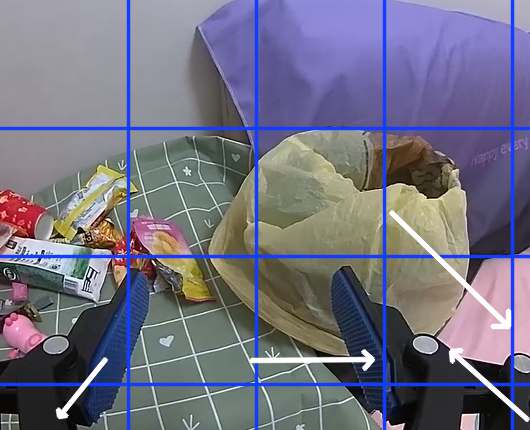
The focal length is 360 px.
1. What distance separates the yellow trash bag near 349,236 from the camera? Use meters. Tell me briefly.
Estimated at 0.260 m.
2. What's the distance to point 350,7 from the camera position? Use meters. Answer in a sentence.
It's 0.476 m away.
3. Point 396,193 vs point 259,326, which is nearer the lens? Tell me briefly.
Point 396,193, it seems.
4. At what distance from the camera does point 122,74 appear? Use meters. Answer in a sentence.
It's roughly 0.462 m from the lens.
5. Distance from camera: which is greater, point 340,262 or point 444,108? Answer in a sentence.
Point 444,108 lies farther out.
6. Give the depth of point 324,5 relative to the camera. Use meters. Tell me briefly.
Looks like 0.462 m.
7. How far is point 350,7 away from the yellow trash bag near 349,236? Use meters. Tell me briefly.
Somewhere around 0.407 m.
